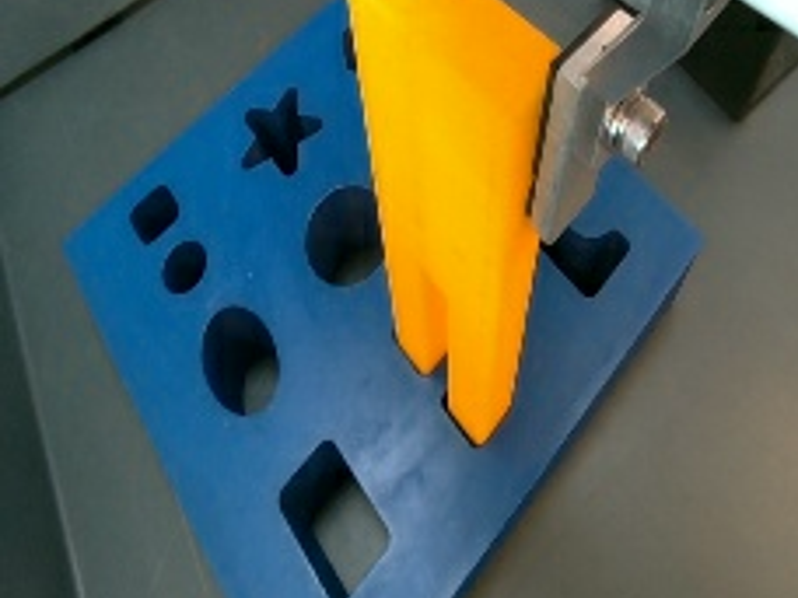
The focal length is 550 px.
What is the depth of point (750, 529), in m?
0.249
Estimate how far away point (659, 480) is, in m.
0.261
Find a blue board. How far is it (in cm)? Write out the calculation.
Pixel: (236, 253)
Opposite edges: (128, 185), (537, 485)
Size in the image = √((537 - 128)² + (485 - 185)²) = 507 px
Physical size ≈ 23.8 cm
Distance from the camera = focal length × physical size / size in the image = 550 × 23.8 / 507 = 25.8 cm
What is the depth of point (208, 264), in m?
0.270
